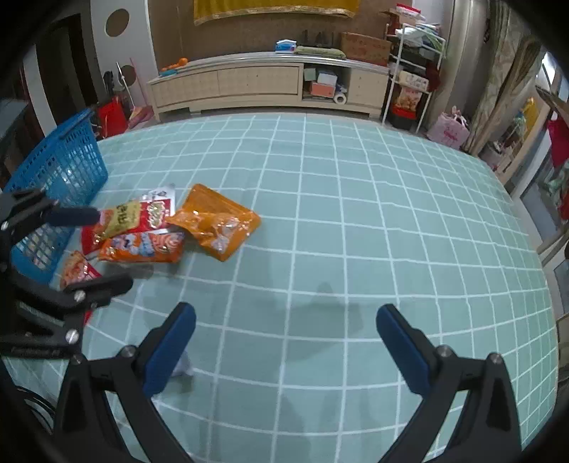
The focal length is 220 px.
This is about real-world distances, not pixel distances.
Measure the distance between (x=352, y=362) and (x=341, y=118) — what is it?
1431mm

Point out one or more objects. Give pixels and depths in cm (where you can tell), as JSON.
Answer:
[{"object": "blue basket", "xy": [60, 171]}, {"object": "small purple packet", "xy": [183, 365]}, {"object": "small red bag", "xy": [76, 271]}, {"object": "orange foil bag", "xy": [217, 223], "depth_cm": 19.4}, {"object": "long low cabinet", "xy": [267, 84], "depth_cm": 111.7}, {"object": "orange chip bag", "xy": [142, 246], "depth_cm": 16.3}]

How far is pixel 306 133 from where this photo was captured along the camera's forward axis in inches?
11.88

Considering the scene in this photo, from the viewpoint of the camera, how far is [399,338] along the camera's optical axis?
0.255 ft

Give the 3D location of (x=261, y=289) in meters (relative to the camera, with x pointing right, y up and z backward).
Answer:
(-0.019, -0.037, -0.167)

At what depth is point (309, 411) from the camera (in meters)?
0.115

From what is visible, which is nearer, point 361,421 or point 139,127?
point 361,421

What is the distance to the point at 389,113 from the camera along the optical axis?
118.3cm

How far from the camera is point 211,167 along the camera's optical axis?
0.827 ft

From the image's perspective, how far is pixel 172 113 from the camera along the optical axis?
1309 mm

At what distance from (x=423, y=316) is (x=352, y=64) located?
4.690 ft

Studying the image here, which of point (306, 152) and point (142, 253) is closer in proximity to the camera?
point (142, 253)

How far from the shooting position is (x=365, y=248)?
19.0 centimetres

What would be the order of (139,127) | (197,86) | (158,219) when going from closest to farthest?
(158,219), (197,86), (139,127)

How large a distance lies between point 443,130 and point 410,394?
5.225ft

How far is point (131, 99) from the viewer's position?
4.094 feet

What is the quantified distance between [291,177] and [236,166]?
71 mm

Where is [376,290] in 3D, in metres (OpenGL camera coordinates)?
(0.075, -0.041, -0.167)
